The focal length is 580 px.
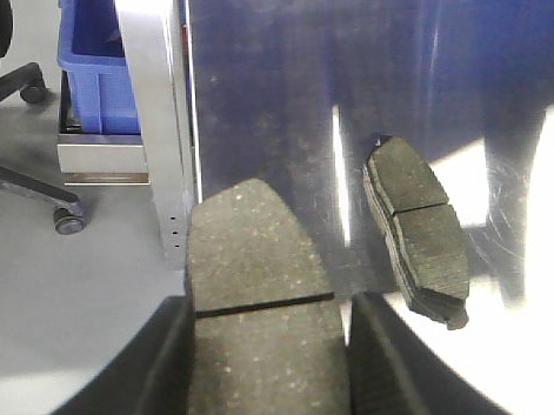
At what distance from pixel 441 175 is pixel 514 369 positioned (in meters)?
0.111

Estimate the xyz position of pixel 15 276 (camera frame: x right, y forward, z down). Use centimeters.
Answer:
(-50.1, 112.3, 13.3)

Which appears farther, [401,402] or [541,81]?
[541,81]

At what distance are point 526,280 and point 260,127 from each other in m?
0.169

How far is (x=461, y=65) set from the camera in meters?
0.385

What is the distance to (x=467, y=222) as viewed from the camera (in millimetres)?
320

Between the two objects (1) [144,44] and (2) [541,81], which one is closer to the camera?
(2) [541,81]

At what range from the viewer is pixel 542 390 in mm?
277

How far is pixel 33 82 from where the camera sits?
1.302 metres

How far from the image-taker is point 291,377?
12.2 centimetres

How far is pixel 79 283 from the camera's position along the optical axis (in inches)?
44.37

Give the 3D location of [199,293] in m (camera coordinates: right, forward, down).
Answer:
(-0.018, 0.135, 0.020)

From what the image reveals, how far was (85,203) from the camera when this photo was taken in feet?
3.990

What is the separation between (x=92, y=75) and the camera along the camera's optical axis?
0.762 metres

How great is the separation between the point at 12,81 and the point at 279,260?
124.9 centimetres

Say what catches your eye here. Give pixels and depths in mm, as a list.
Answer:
- thin groove (264,305): 133 mm

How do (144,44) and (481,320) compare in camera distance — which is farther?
(144,44)

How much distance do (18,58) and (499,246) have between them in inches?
54.22
